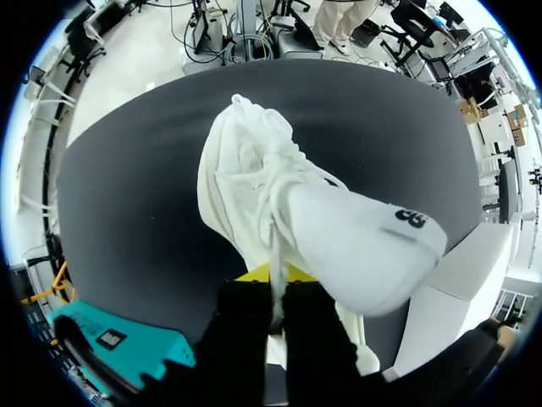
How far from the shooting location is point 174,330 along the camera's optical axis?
19.9 cm

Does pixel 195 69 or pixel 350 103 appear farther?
pixel 195 69

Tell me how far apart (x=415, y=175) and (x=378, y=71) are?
0.703 feet

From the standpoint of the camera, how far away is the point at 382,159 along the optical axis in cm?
22.9

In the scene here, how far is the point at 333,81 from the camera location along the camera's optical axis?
22.9 centimetres

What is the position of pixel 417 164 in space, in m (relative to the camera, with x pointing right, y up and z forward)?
(0.251, 0.062, 0.235)

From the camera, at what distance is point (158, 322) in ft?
0.648

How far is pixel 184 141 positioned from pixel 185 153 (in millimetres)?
18

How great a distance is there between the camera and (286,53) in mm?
692

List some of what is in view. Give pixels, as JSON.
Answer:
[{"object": "shoe", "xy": [279, 204]}]

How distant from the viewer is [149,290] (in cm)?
19.9

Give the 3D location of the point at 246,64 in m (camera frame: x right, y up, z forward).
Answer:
(-0.045, 0.215, 0.222)

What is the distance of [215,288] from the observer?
20.7 centimetres

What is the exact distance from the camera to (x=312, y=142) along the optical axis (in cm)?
22.2

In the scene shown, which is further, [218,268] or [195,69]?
[195,69]

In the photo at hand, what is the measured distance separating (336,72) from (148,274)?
0.439m

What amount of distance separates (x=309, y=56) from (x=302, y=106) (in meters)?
0.826
